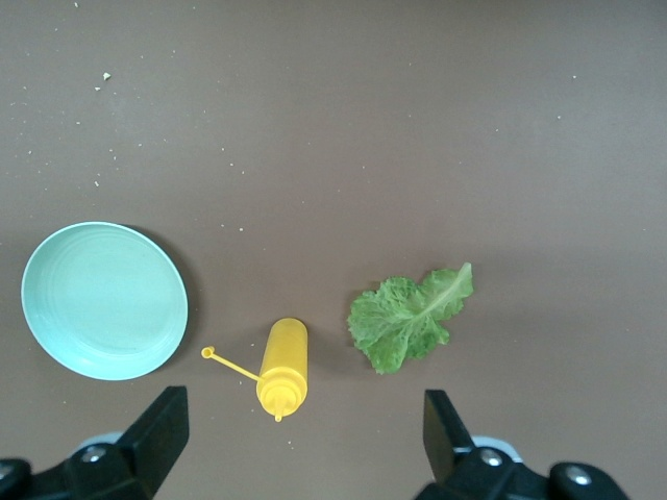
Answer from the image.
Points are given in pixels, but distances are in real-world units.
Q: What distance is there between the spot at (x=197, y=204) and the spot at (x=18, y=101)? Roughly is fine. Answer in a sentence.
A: Between the spot at (x=197, y=204) and the spot at (x=18, y=101), the distance is 0.23 m.
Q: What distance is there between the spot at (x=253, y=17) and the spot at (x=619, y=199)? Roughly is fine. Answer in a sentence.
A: Between the spot at (x=253, y=17) and the spot at (x=619, y=199), the distance is 0.48 m.
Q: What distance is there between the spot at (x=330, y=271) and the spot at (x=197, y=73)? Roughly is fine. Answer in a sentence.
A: Between the spot at (x=330, y=271) and the spot at (x=197, y=73), the distance is 0.28 m.
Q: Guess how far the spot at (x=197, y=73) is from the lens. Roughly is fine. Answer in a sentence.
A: From the viewpoint of this photo, the spot at (x=197, y=73) is 0.45 m away.
